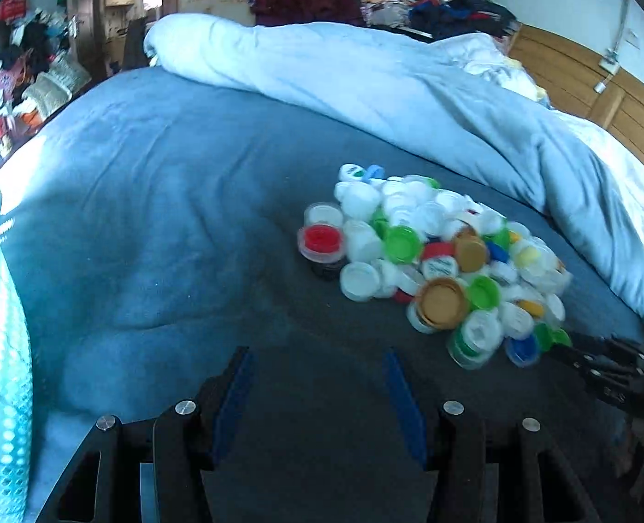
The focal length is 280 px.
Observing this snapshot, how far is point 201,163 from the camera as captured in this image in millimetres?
313

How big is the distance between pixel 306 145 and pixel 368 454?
36.4 centimetres

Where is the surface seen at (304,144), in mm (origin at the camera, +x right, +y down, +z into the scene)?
(-24, -163, 372)

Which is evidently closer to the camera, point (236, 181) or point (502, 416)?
point (502, 416)

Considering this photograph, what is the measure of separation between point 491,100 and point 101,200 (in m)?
0.64

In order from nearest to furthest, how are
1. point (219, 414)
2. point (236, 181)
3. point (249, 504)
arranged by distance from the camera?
1. point (219, 414)
2. point (249, 504)
3. point (236, 181)

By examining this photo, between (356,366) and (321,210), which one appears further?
(321,210)

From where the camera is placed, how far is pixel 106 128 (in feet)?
1.27

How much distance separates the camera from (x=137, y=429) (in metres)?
0.06

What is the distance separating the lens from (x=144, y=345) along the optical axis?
0.503 ft

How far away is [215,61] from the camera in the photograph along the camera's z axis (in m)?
0.54

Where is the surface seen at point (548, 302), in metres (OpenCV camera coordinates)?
(0.226, 0.036, 0.213)

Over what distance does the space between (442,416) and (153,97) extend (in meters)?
0.75

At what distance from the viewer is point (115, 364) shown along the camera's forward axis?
0.14 m

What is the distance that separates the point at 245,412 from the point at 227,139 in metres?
0.35

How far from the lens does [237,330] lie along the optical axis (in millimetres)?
175

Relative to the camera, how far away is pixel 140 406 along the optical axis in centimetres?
12.7

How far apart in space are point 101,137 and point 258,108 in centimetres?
30.6

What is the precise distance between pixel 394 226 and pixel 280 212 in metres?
0.11

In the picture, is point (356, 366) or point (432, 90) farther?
point (432, 90)

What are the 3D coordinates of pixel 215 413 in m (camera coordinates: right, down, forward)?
(-0.031, 0.044, 0.071)

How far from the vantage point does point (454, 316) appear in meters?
0.19

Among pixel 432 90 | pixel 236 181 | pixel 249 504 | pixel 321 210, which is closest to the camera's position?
pixel 249 504
